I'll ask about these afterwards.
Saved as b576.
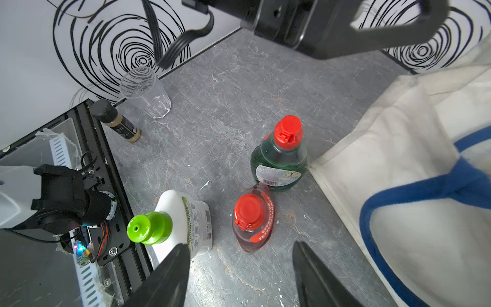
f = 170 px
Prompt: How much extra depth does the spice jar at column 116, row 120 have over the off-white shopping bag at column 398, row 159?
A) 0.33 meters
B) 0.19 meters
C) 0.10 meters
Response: B

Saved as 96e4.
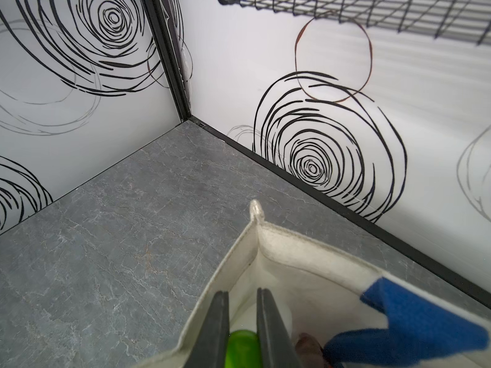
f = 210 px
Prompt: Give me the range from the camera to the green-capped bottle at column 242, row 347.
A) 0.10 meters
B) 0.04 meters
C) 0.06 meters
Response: C

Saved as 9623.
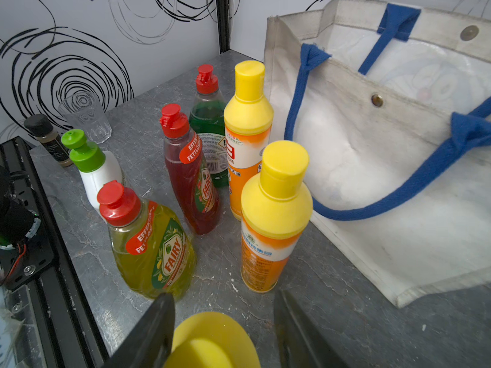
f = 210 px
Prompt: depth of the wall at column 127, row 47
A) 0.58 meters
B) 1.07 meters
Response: A

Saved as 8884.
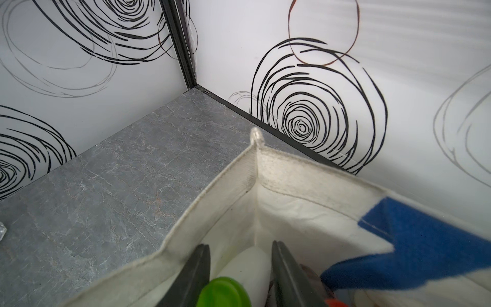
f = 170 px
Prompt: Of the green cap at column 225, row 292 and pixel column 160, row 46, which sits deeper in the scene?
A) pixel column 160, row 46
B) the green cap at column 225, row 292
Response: A

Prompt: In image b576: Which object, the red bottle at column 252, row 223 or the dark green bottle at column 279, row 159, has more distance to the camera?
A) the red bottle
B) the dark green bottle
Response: B

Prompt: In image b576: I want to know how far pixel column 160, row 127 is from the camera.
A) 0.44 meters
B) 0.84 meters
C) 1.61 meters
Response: A

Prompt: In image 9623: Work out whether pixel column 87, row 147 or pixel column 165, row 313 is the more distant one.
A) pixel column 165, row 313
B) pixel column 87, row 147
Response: B

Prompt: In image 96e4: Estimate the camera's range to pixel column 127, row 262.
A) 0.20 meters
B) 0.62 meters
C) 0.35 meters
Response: C

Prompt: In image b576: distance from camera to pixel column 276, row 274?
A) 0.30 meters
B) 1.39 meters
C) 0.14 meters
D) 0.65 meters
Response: A

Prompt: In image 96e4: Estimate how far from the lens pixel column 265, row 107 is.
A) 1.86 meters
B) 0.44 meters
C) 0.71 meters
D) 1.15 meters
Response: B

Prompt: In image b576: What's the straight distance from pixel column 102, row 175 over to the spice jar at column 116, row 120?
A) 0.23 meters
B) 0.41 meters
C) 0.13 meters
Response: C

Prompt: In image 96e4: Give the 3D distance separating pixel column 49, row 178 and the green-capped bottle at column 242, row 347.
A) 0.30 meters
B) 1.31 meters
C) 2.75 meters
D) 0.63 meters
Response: D

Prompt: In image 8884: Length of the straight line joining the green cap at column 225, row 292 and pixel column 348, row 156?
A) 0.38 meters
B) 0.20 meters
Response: A

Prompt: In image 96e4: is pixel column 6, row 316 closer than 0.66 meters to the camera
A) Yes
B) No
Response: A

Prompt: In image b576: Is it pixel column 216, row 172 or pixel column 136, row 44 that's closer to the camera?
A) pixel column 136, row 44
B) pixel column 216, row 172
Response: B

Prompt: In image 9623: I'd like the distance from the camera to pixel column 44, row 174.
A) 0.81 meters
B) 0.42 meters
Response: B

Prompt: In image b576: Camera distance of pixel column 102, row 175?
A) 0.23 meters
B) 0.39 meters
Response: B

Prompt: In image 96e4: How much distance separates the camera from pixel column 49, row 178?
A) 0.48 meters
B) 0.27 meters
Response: A

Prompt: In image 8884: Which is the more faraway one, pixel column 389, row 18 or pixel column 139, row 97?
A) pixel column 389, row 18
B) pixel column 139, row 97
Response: B

